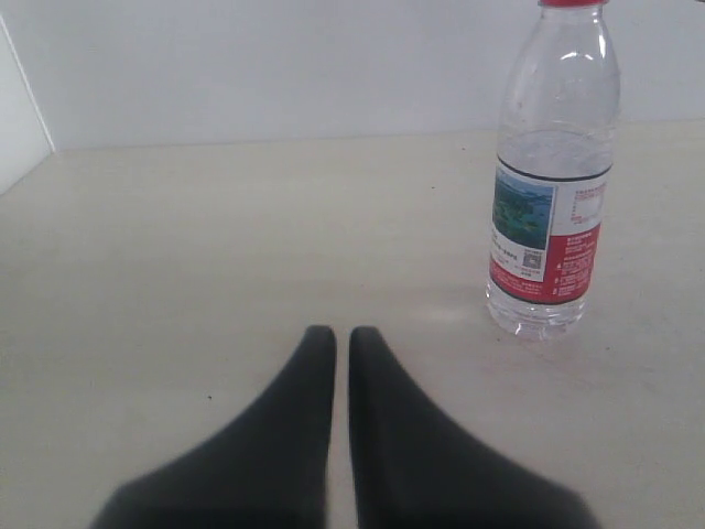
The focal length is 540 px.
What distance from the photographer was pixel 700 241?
448 mm

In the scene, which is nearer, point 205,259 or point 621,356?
point 621,356

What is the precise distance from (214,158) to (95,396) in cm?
38.5

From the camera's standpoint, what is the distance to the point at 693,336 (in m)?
0.363

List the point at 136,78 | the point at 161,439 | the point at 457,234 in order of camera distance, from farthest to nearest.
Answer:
1. the point at 136,78
2. the point at 457,234
3. the point at 161,439

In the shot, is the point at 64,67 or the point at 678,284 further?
the point at 64,67

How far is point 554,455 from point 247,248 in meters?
0.316

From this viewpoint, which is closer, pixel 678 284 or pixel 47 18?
pixel 678 284

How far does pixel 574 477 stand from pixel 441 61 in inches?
18.96

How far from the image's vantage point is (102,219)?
591mm

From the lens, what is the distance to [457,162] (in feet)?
2.001

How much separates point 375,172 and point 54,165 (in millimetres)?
438

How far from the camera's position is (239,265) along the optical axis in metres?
0.490

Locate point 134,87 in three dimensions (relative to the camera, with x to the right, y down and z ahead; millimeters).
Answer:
(-272, -193, 691)

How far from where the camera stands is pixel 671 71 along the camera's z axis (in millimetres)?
623

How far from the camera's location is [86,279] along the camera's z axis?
1.629 ft

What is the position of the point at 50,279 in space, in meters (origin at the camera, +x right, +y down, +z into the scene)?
(-0.276, 0.036, 0.503)

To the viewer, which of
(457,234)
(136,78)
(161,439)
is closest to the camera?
(161,439)

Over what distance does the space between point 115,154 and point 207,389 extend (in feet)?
1.586

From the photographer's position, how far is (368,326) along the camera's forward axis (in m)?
0.403

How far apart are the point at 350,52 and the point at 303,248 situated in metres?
0.270

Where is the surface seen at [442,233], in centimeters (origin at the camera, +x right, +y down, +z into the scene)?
(8.4, -0.6, 49.6)

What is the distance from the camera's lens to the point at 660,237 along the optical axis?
1.505 ft
